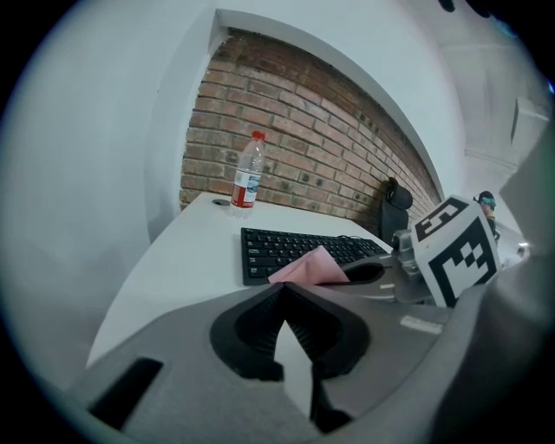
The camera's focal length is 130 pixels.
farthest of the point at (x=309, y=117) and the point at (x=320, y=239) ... The point at (x=309, y=117).
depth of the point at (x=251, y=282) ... 0.151 meters.
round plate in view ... Nope.
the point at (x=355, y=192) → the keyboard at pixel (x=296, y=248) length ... 0.645 meters.
